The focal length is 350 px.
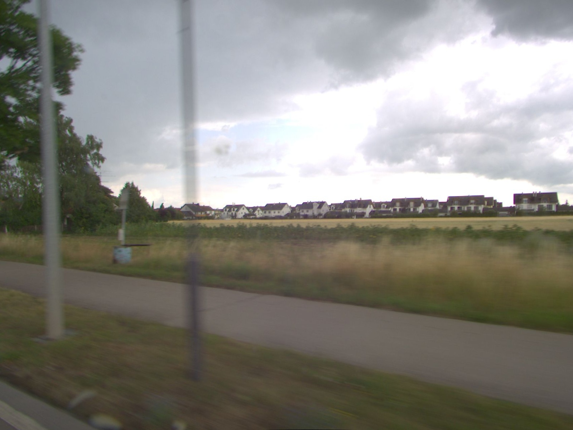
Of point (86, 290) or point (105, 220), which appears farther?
point (105, 220)

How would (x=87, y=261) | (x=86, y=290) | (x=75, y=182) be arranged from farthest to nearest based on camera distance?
(x=75, y=182)
(x=87, y=261)
(x=86, y=290)

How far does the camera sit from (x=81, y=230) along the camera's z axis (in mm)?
46646

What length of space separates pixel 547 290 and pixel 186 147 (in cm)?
627

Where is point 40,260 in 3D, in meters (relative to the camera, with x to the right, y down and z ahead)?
(-10.29, 1.85, 15.36)

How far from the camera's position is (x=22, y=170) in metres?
45.0

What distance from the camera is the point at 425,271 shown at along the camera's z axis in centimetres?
679

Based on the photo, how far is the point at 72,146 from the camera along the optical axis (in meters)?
46.4

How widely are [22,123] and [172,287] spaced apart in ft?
19.0

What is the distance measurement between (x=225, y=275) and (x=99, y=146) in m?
47.8

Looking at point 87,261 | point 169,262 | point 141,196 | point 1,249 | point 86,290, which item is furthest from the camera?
point 141,196

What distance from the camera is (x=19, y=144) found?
24.7 ft

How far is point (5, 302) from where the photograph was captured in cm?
705

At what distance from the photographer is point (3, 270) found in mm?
13120

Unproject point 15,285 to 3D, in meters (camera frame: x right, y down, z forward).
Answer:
(-7.08, 1.77, 9.63)

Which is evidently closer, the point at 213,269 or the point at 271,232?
the point at 213,269

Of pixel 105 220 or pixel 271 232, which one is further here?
pixel 105 220

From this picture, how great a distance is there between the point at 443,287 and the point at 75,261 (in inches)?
535

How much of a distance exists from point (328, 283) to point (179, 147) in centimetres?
522

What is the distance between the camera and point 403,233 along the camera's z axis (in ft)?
79.7

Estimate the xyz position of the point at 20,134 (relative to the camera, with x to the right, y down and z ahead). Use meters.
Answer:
(-5.89, -1.72, 8.22)

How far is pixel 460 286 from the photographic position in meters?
6.19

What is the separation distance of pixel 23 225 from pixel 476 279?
177 feet
